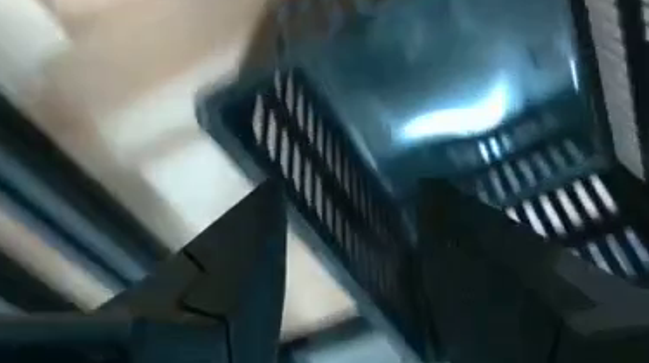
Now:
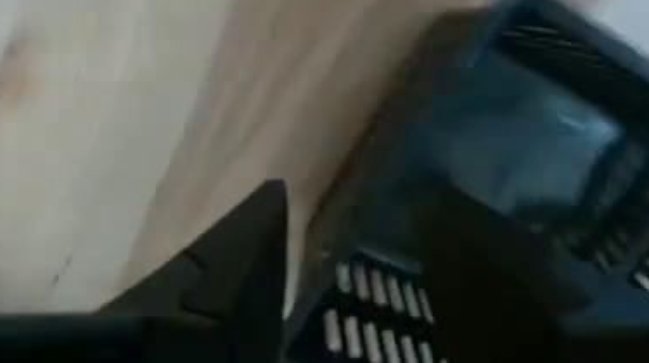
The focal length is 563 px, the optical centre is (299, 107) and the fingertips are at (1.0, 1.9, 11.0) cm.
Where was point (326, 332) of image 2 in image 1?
[254, 113]
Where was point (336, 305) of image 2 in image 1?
[269, 96]
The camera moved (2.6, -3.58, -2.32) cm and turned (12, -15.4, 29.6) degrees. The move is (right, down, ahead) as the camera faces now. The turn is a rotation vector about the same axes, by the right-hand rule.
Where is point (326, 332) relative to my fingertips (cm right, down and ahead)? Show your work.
Same point in image 1: (254, 113)
Lens distortion: small
Corrected for the turn = (254, 113) rotated by (-12, 15.4, -29.6) degrees = (442, 212)
Parallax in y = 212 - 332 = -120 px
Pixels from centre = 212 - 107 = 105 px
Depth = (focal length × move down - pixels from centre × move ahead) / parallax = (563 × (-3.58) - 105 × (-2.32)) / (-120) = (-2015.54 - (-243.6)) / (-120) = -1771.94 / (-120) = 14.8 cm
Right of the camera = (x - centre x) × depth / focal length = (326 - 299) × 14.8 / 563 = 0.7 cm
Down from the camera = (y - centre y) × depth / focal length = (332 - 107) × 14.8 / 563 = 5.9 cm
From the fingertips = (right, down, depth) - fingertips = (0.7, 5.9, 14.8) - (1.0, 1.9, 11.0) = (-0.3, 4.0, 3.8) cm
Between the fingers? no
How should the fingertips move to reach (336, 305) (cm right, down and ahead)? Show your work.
Same point in image 1: (269, 96)
Lens distortion: small
Corrected for the turn = (269, 96) rotated by (-12, 15.4, -29.6) degrees = (446, 189)
Parallax in y = 189 - 305 = -116 px
Pixels from centre = 189 - 107 = 82 px
Depth = (focal length × move down - pixels from centre × move ahead) / parallax = (563 × (-3.58) - 82 × (-2.32)) / (-116) = (-2015.54 - (-190.24)) / (-116) = -1825.3 / (-116) = 15.7 cm
Right of the camera = (x - centre x) × depth / focal length = (336 - 299) × 15.7 / 563 = 1.0 cm
Down from the camera = (y - centre y) × depth / focal length = (305 - 107) × 15.7 / 563 = 5.5 cm
From the fingertips = (right, down, depth) - fingertips = (1.0, 5.5, 15.7) - (1.0, 1.9, 11.0) = (0.0, 3.6, 4.7) cm
Between the fingers? no
